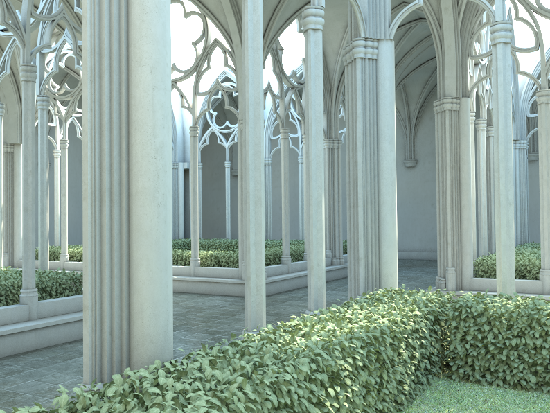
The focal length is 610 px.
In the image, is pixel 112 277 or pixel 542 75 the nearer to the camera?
pixel 112 277

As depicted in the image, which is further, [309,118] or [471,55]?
[471,55]

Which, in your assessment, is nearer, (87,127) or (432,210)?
(87,127)

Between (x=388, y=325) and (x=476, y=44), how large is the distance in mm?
10618

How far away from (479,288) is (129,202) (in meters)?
9.39

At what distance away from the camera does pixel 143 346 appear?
3.81m

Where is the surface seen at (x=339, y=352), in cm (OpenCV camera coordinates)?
(45, 103, 438)

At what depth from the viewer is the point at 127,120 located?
3.86 m

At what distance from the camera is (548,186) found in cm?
1125

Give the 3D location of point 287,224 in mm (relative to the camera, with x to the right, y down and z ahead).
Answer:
(308, 470, 15748)

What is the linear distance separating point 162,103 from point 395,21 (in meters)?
4.87

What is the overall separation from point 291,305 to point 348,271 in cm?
457

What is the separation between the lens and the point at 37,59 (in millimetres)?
11085

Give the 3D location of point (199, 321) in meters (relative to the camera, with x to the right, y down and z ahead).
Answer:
(-1.31, 2.00, 10.71)

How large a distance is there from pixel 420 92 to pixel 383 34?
17.4 m

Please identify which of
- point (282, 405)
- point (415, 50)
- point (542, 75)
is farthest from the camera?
point (415, 50)

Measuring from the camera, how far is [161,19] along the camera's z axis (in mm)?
3888

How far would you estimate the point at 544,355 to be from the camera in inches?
237

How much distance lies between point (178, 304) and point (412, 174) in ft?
49.6

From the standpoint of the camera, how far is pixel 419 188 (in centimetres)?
2523

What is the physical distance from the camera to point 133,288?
151 inches

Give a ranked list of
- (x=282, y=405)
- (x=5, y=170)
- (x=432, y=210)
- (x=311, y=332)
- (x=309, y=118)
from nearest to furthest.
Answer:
(x=282, y=405) → (x=311, y=332) → (x=309, y=118) → (x=5, y=170) → (x=432, y=210)

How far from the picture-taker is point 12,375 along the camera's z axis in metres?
7.07
